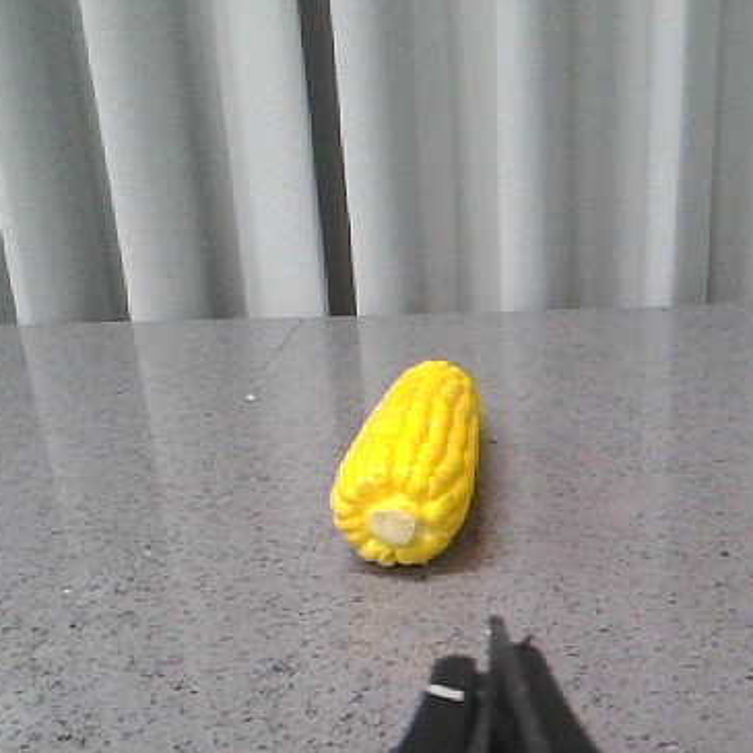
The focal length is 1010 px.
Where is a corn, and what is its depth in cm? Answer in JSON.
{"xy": [413, 463], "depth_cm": 36.8}
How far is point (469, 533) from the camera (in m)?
0.409
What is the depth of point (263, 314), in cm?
79.7
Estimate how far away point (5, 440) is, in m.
0.534
